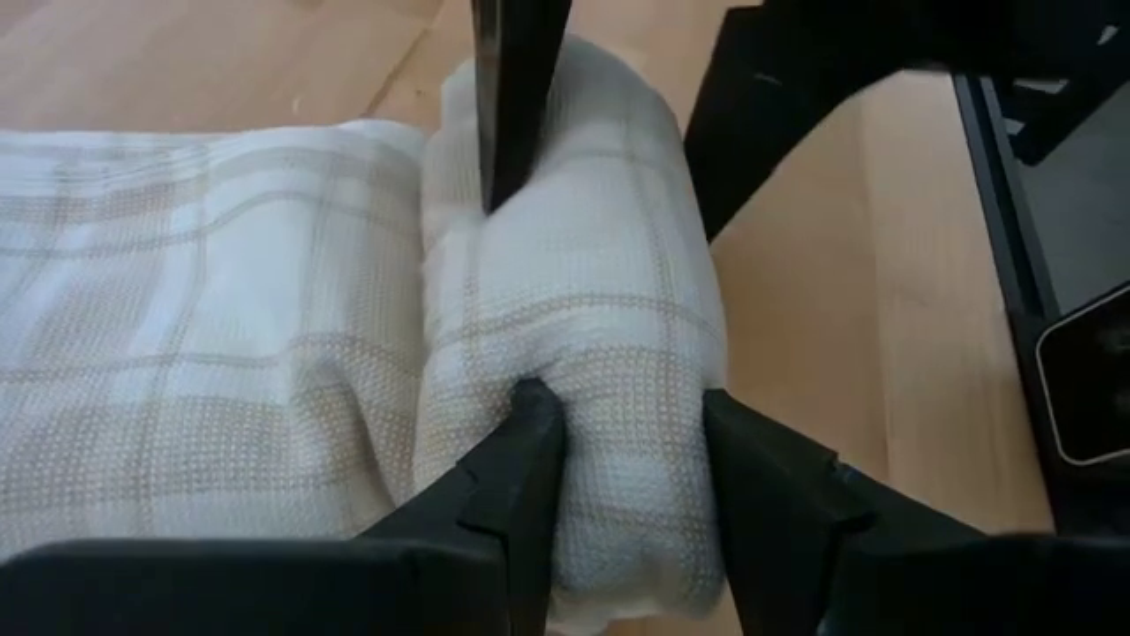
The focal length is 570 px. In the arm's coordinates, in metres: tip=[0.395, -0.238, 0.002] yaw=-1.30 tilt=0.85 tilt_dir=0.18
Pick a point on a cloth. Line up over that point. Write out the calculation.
Cloth: at (571, 283)
Going straight down, the gripper lands at: (622, 425)
Gap right in the picture ≈ -0.011 m
Gap up in the picture ≈ 0.024 m
Picture right, in the arm's axes = (cos(yaw), sin(yaw)) = (cos(-1.30), sin(-1.30)) = (0.267, -0.964)
Picture up, in the arm's axes = (-sin(yaw), cos(yaw)) = (0.964, 0.267)
Move = gap right × picture right + gap up × picture up = -0.011 × (0.267, -0.964) + 0.024 × (0.964, 0.267) = (0.020, 0.017) m
Goal = tip + move = (0.395, -0.238) + (0.020, 0.017) = (0.415, -0.221) m
Length of the move = √(0.020² + 0.017²) = 0.026 m
Lined up to begin with (within 0.02 m)? 0.026 ≥ 0.02, so no
